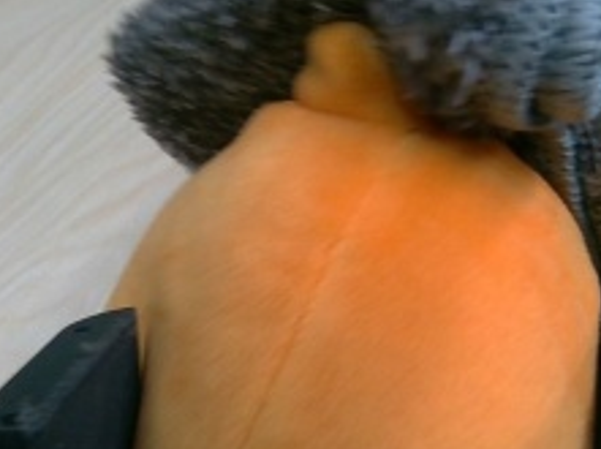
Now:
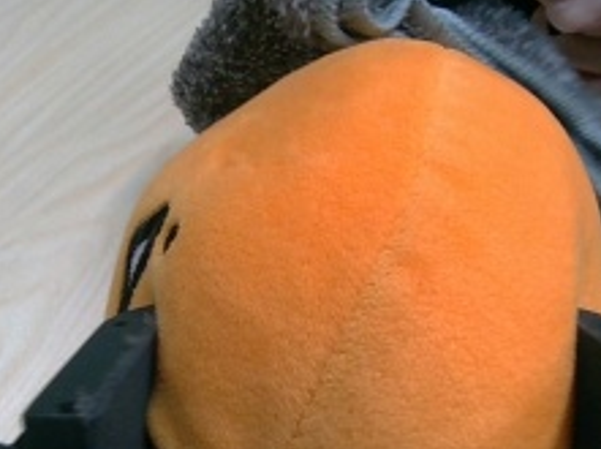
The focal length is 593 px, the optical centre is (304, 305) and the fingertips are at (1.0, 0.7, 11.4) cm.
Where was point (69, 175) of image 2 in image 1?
[95, 191]
